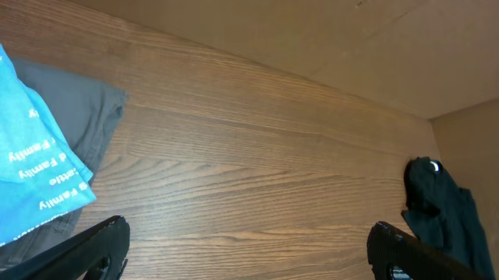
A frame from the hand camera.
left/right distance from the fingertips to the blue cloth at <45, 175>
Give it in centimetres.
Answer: It comes to 22.0 cm to the left.
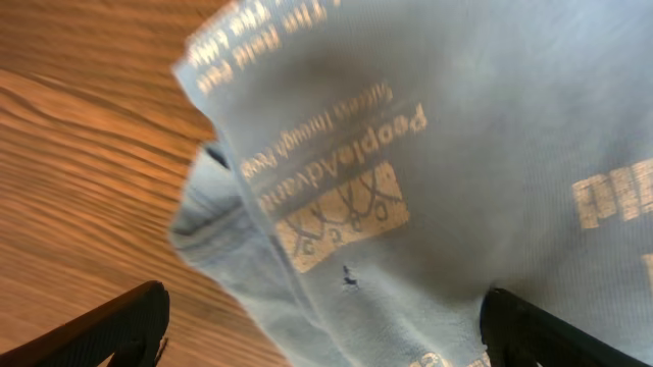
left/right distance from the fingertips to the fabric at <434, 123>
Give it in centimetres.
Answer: It comes to 2.8 cm to the right.
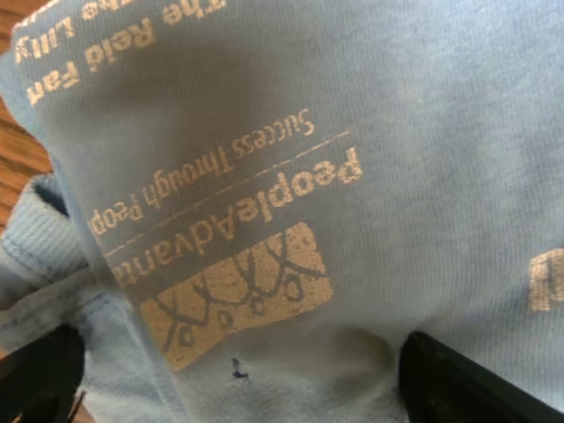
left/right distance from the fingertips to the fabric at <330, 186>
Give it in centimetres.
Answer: It comes to 2.2 cm to the right.
